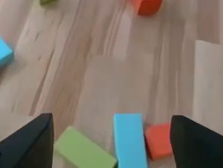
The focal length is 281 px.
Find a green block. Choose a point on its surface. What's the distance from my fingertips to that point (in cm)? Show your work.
Where the fingertips would meet: pixel (121, 129), depth ≈ 11.0 cm
Green block: pixel (86, 155), depth ≈ 27.9 cm
Forward = object depth - fingertip depth = 27.9 - 11.0 = 16.9 cm
Right of the fingertips ≈ -1.9 cm
Down from the fingertips ≈ 5.6 cm
Distance = √(forward² + right² + down²) = √(16.9² + (-1.9)² + 5.6²) = 17.9 cm
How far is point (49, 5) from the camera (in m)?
0.379
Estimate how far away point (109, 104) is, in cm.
32.3
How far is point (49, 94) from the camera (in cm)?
32.1
